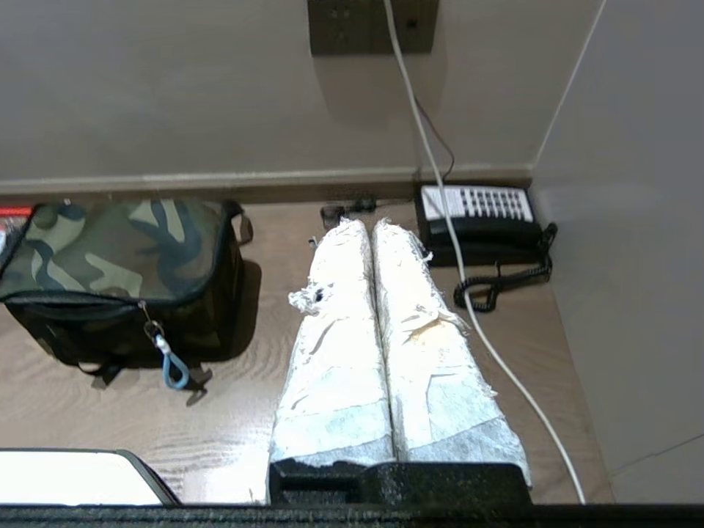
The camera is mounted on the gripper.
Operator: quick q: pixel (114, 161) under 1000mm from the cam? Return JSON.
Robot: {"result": true}
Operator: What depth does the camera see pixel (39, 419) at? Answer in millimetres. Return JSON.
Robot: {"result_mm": 710}
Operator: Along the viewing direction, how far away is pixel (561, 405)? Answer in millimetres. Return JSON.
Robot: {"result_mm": 728}
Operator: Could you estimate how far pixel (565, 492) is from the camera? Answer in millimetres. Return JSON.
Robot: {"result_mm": 663}
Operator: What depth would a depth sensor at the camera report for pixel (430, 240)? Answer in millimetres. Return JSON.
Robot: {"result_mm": 836}
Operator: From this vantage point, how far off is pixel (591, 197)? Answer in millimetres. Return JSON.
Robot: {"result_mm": 700}
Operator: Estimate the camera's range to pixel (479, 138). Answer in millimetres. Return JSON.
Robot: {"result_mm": 844}
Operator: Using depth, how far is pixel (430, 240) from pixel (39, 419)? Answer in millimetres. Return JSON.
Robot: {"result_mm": 699}
